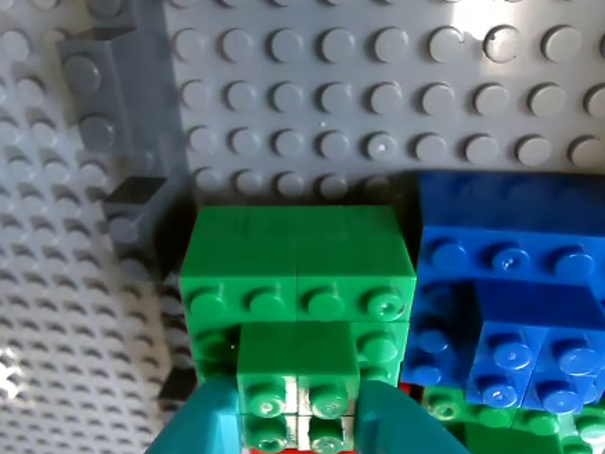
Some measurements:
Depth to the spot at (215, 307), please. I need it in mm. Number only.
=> 78
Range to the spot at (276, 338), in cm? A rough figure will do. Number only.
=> 8
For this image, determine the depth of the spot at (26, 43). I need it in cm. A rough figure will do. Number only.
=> 9
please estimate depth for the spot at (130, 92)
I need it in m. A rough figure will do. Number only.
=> 0.07
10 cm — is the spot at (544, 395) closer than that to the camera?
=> yep
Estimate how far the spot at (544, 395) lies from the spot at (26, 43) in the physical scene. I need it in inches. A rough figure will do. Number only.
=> 4
